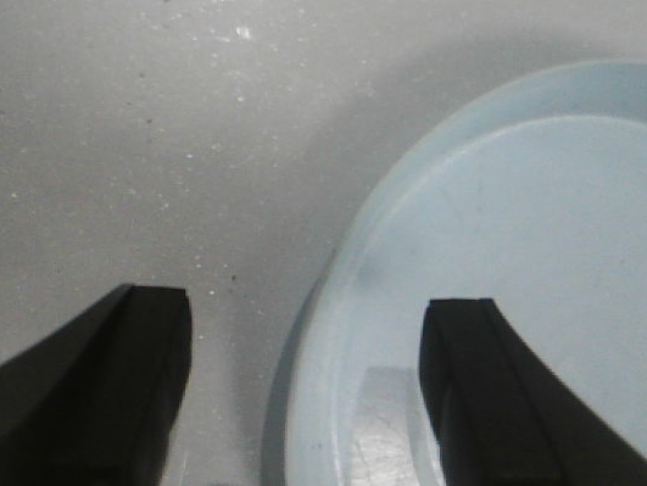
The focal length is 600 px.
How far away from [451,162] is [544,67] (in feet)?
0.128

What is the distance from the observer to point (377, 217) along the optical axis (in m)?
0.156

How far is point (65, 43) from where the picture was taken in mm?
138

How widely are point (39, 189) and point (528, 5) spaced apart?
0.449 feet

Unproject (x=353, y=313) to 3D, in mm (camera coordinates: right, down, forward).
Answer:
(8, 18, 155)

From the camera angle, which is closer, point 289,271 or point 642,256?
point 289,271

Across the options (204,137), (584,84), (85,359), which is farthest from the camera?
(584,84)

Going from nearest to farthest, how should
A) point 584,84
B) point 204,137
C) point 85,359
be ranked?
point 85,359 < point 204,137 < point 584,84

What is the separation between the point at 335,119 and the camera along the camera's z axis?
153mm

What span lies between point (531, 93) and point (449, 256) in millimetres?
52

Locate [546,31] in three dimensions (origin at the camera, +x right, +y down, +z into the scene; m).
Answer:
(0.063, -0.060, 0.166)

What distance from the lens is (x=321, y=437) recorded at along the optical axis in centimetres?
15.4

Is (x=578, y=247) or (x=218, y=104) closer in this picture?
(x=218, y=104)

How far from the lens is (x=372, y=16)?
0.154 metres

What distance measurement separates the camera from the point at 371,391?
6.17 inches

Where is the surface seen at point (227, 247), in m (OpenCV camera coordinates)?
(-0.024, 0.001, 0.148)

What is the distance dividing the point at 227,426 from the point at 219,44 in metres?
0.094

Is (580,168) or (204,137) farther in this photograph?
(580,168)

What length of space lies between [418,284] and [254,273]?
0.143ft

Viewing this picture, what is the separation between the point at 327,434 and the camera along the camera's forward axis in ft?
0.506

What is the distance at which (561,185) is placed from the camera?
6.60 inches

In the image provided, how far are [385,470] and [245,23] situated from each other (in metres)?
0.119

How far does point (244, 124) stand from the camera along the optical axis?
14.8cm
